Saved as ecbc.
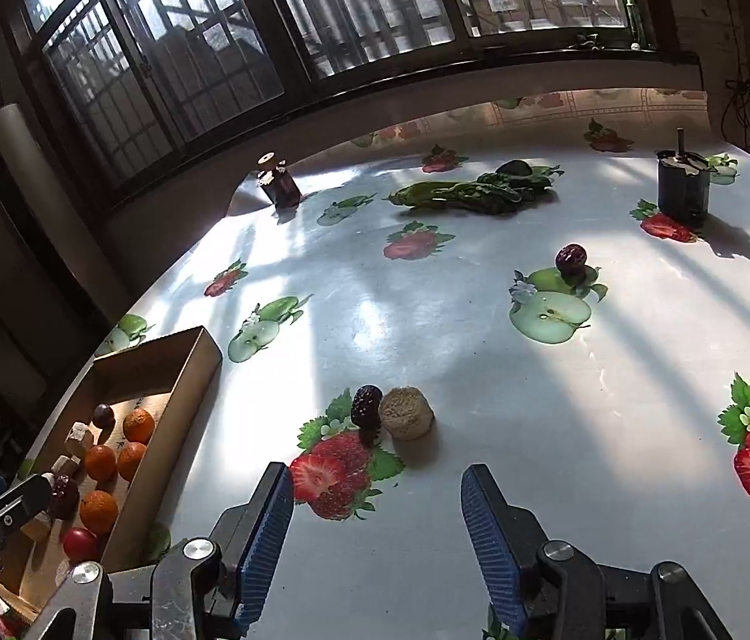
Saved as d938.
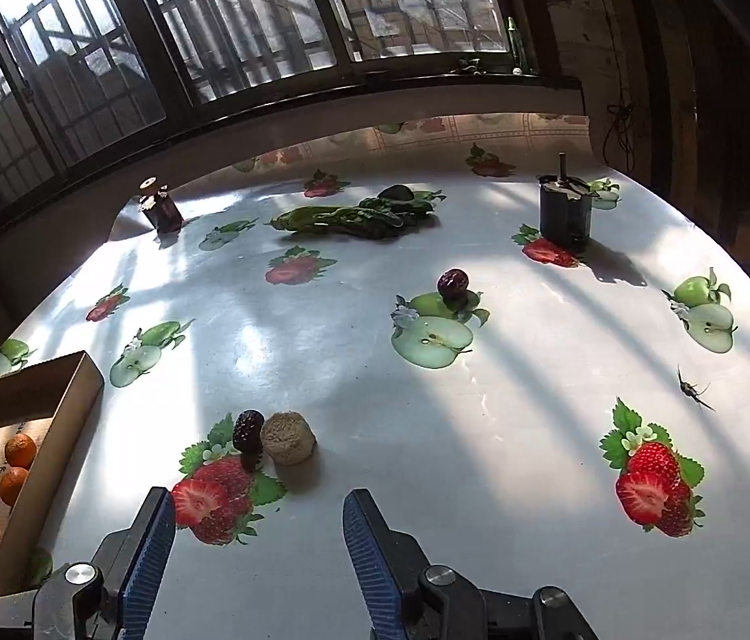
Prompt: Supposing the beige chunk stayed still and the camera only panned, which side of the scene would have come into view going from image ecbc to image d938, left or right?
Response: right

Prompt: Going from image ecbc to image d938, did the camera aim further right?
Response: yes

